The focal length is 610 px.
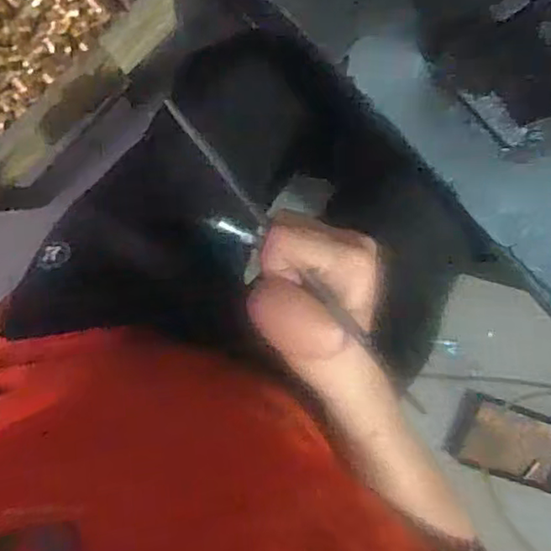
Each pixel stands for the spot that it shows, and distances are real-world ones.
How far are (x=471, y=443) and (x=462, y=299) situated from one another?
263 millimetres

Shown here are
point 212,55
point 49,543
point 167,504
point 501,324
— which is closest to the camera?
point 49,543

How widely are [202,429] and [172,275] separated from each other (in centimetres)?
18.0

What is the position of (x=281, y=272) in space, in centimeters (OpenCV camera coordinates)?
(0.3, -0.2, 31.8)

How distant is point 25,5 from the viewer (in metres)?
0.54

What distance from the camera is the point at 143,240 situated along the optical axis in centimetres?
51.5

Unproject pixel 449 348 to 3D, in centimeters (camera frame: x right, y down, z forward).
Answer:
(31.3, 13.0, 110.9)

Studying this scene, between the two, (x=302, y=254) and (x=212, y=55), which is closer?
(x=302, y=254)

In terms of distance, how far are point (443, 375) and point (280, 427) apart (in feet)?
2.61

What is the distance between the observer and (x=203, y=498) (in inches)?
12.10

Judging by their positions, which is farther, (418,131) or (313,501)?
(418,131)

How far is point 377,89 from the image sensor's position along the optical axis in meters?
0.42

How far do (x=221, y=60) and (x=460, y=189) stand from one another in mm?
220

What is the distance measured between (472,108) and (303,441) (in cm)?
25.7

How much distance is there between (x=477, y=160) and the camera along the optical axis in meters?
0.44

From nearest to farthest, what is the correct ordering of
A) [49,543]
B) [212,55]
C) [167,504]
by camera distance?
[49,543], [167,504], [212,55]

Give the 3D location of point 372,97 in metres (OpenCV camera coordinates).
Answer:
(0.067, -0.123, 0.417)

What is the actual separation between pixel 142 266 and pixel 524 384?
873 millimetres

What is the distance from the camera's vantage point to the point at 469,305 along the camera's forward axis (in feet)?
3.77

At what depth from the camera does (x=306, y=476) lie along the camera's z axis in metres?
0.34

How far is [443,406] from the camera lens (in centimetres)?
112.2

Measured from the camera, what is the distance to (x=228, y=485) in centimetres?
32.2
